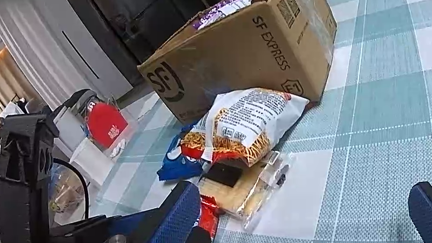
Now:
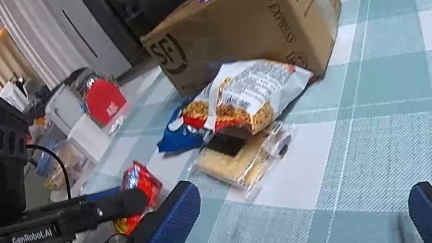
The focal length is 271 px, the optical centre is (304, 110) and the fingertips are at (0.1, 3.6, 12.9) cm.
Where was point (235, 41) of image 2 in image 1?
[231, 69]
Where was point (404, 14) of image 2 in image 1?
[400, 33]
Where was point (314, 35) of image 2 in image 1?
[309, 61]
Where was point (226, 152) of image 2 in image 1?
[224, 183]
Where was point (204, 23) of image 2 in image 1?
[198, 51]
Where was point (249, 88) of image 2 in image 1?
[244, 119]
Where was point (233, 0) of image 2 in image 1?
[225, 29]
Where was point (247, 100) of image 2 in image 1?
[243, 132]
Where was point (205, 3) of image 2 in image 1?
[199, 32]
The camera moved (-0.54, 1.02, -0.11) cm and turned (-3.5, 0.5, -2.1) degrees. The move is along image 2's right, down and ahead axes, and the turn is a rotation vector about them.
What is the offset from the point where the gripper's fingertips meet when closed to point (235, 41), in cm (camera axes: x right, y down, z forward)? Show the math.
Same point in image 1: (231, 69)
Lens distortion: small
Corrected for the turn = (231, 69) rotated by (3.5, -0.5, 2.1) degrees = (229, 49)
Disparity in y = 49 - 41 = 8 px, too small to triangulate
Estimated depth: about 26.1 cm
Right of the camera: about -7.0 cm
Down from the camera: about -7.1 cm
Offset = (right, down, depth) - fingertips = (-7.0, -7.1, 26.1) - (0.1, 3.6, 12.9) = (-7.1, -10.7, 13.2) cm
Would closing now pinch that exact spot? no
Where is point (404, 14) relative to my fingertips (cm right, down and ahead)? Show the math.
Same point in image 1: (400, 33)
Lens distortion: too large to triangulate
Estimated depth: about 30.1 cm
Right of the camera: about 12.2 cm
Down from the camera: about -11.9 cm
Offset = (right, down, depth) - fingertips = (12.2, -11.9, 30.1) - (0.1, 3.6, 12.9) = (12.1, -15.5, 17.2) cm
Would closing now pinch that exact spot? no
